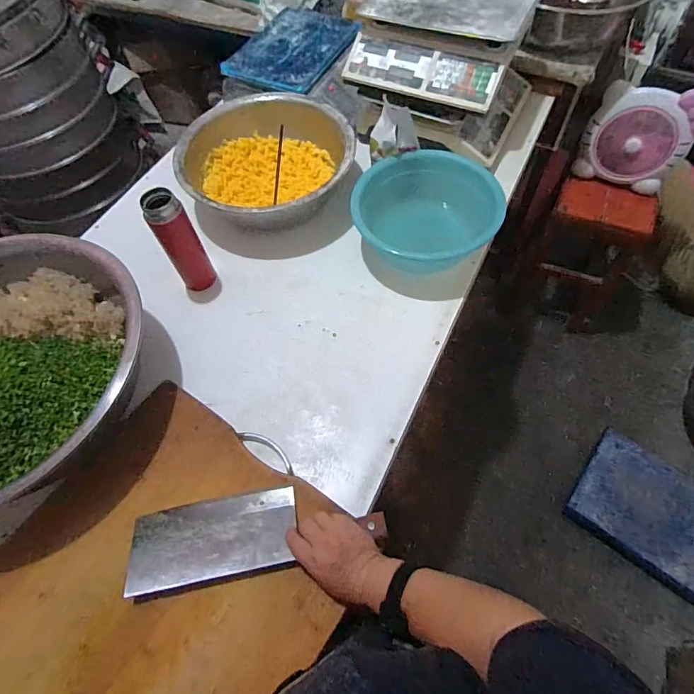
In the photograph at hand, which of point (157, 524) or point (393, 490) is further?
point (393, 490)

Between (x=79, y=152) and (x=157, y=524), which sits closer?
(x=157, y=524)

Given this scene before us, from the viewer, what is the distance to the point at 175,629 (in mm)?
556

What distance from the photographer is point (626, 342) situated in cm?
175.3

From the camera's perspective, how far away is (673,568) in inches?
45.51

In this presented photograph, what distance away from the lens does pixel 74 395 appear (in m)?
0.63

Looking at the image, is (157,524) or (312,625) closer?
(312,625)

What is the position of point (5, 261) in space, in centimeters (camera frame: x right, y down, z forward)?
(-59.6, -15.0, 74.7)

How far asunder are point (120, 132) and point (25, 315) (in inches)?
46.69

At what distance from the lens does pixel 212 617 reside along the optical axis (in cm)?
56.0

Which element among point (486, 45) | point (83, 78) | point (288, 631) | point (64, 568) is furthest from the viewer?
point (83, 78)

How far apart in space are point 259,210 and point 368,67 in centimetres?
40.9

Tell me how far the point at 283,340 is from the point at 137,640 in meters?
0.48

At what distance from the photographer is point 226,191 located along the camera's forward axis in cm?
94.8

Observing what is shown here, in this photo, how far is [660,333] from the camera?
1.65 metres

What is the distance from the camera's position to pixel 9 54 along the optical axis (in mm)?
1162

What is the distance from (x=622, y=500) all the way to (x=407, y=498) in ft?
2.09

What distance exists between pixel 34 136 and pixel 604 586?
7.296ft

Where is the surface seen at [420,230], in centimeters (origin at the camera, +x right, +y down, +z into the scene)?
(13.9, -22.1, 80.8)

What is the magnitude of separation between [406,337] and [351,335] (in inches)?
3.90

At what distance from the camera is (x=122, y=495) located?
640 millimetres

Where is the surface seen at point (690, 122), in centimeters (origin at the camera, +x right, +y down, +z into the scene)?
(86.3, -56.5, 107.6)

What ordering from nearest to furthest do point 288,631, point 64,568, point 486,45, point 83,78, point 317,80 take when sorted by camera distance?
point 288,631
point 64,568
point 486,45
point 317,80
point 83,78
